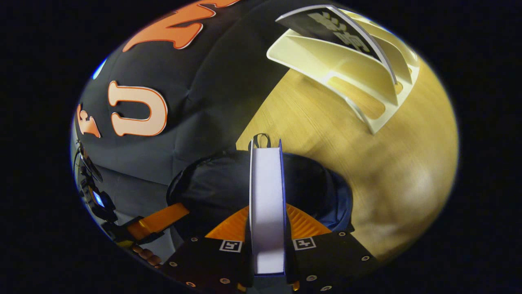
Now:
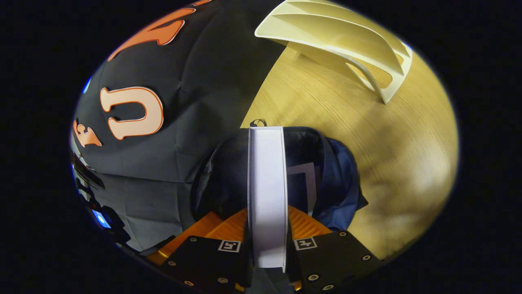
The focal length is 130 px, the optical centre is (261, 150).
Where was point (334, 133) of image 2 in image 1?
[323, 156]
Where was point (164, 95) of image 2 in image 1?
[171, 101]
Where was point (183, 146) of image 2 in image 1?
[180, 152]
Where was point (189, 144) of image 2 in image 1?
[186, 151]
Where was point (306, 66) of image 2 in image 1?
[307, 90]
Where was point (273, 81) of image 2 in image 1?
[274, 101]
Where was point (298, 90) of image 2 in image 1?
[296, 113]
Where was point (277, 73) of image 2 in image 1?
[280, 93]
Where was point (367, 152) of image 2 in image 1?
[350, 174]
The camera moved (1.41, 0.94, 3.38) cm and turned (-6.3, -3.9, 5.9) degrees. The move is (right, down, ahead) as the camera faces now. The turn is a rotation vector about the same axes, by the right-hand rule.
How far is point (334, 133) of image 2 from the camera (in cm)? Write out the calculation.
Same point in image 1: (323, 156)
Lens distortion: too large to triangulate
Estimated depth ≈ 23.6 cm
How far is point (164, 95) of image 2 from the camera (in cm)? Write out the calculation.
Same point in image 1: (171, 101)
Lens distortion: too large to triangulate
Estimated depth ≈ 30.4 cm
